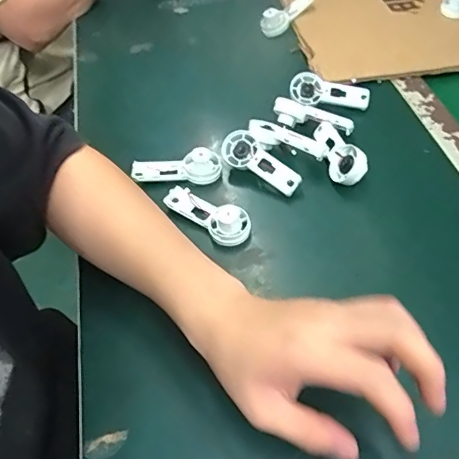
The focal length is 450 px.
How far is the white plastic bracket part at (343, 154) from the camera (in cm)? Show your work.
Edges: (313, 133), (364, 176)
Real size ≈ 7.2 cm
Size in pixels = √((364 − 313)² + (176 − 133)²) = 67 px
Depth = focal length × real size / size in pixels = 450 × 7.2 / 67 = 48.4 cm
